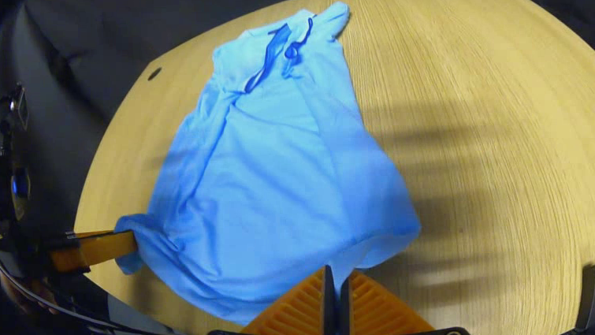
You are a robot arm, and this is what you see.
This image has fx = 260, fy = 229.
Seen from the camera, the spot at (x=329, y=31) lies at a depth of 31.8 centimeters.
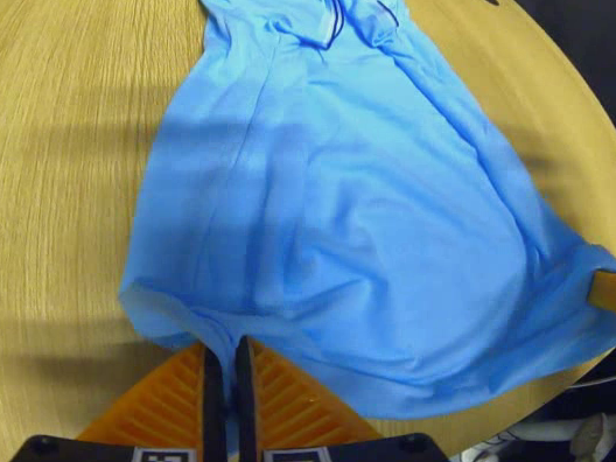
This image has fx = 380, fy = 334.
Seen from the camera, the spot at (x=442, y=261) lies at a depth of 22.8 centimeters.
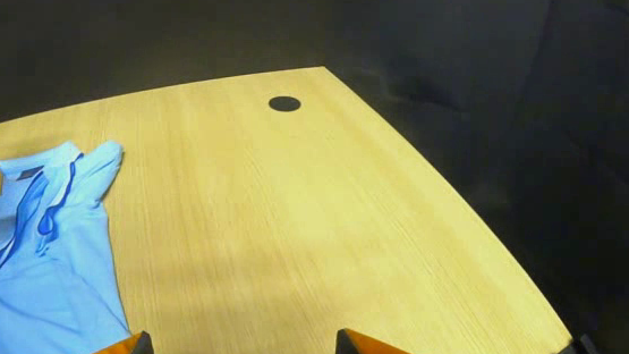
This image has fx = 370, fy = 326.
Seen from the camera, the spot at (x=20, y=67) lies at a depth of 43.6 centimeters.
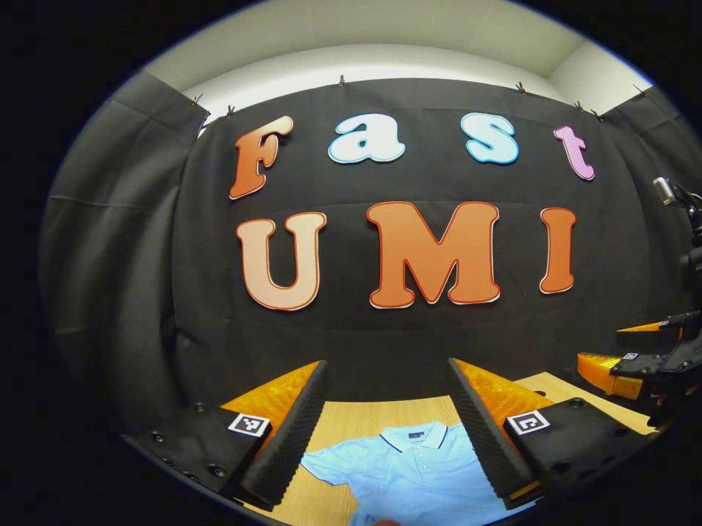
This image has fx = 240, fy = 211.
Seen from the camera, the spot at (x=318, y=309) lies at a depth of 64.8 centimeters.
